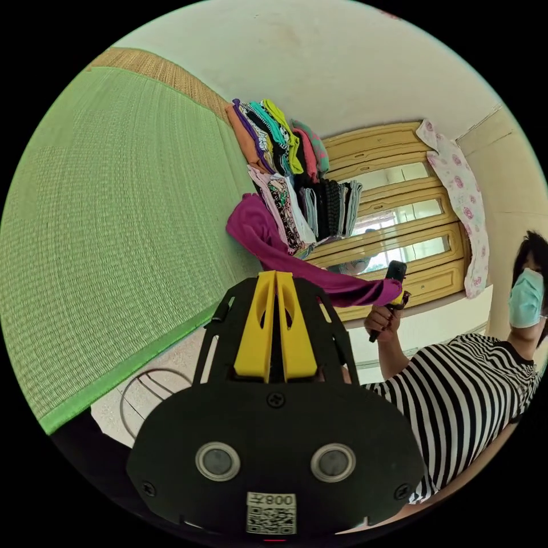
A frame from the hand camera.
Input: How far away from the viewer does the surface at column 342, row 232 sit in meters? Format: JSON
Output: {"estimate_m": 1.146}
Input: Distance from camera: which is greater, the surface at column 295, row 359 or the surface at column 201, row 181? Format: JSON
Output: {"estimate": "surface at column 201, row 181"}
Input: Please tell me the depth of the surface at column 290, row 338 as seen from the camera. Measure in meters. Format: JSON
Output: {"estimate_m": 0.075}
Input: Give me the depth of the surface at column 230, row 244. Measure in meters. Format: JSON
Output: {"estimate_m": 0.418}
